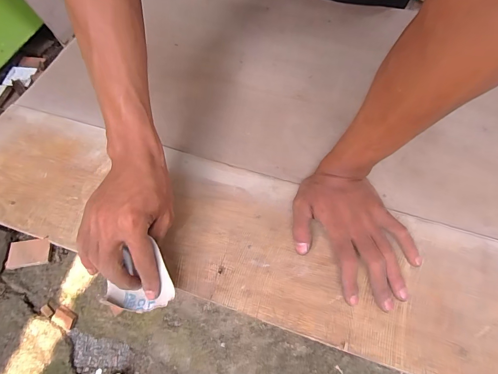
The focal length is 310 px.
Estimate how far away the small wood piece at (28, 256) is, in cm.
92.7
